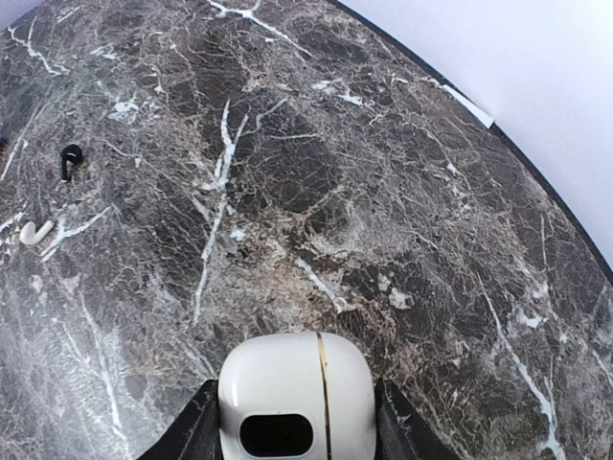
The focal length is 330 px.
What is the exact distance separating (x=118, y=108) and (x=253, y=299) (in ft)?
0.661

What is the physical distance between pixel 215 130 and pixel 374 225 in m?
0.134

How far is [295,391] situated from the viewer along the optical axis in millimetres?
77

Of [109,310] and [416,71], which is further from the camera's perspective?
[416,71]

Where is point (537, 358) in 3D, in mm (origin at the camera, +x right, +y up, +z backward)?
(172, -91, -179)

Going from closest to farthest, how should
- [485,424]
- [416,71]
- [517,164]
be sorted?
[485,424] < [517,164] < [416,71]

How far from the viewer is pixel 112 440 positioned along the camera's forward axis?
0.512 feet

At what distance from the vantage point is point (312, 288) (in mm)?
195

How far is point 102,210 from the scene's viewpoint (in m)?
0.210

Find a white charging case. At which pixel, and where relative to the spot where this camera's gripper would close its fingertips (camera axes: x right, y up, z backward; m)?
(297, 393), offset (0.000, 0.011, 0.017)

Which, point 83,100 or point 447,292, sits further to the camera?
point 83,100

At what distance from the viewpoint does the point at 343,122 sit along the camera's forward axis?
0.239 m

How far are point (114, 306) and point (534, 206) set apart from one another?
12.70 inches

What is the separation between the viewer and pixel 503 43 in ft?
0.695

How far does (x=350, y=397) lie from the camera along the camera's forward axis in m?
0.077

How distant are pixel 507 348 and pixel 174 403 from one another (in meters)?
0.218

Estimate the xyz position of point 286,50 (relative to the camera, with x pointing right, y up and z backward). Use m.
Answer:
(-0.009, 0.163, -0.267)

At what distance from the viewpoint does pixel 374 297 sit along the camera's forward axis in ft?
0.637
